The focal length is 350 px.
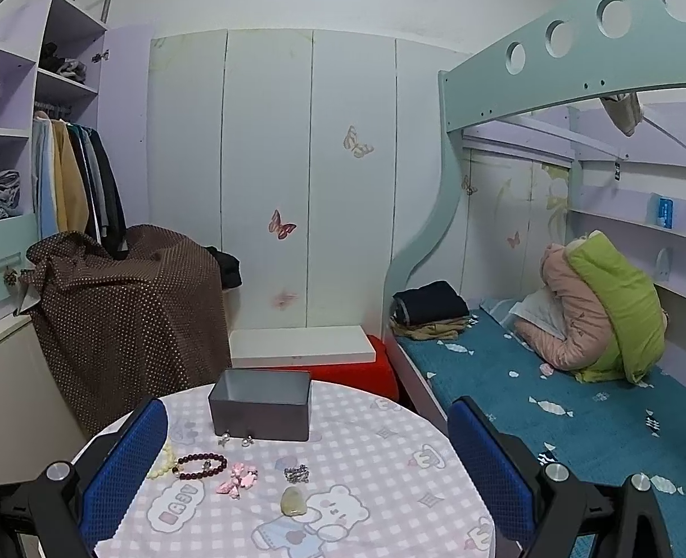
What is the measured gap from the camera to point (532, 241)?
68.23 inches

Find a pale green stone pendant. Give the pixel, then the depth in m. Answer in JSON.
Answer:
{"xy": [293, 501], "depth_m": 0.340}

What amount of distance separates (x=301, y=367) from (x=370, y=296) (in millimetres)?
518

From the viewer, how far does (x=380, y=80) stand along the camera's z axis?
1433 mm

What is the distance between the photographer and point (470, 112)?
4.101 feet

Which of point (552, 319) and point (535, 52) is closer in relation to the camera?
point (535, 52)

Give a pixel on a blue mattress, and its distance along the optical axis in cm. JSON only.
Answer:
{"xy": [559, 414], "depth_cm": 90.1}

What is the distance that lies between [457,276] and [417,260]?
0.818 feet

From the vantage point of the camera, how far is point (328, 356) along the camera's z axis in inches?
54.62

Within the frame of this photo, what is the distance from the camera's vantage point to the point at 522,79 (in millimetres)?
874

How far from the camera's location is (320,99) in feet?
4.655

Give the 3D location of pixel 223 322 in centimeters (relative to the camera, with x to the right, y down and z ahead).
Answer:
(-43.9, 15.7, 122.2)

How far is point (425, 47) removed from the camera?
4.641 feet

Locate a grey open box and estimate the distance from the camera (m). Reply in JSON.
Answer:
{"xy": [261, 405], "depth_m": 0.438}

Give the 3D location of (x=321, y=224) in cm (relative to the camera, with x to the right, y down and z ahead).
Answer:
(-9.6, -24.8, 156.0)

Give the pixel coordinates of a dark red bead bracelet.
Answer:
[202,466]

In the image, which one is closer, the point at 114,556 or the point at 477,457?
the point at 477,457

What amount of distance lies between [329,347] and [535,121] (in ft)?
4.283

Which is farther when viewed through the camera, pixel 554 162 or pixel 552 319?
pixel 554 162

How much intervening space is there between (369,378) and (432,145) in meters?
1.103

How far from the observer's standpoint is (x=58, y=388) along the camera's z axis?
31.11 inches

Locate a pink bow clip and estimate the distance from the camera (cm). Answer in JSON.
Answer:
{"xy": [238, 478], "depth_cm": 36.8}
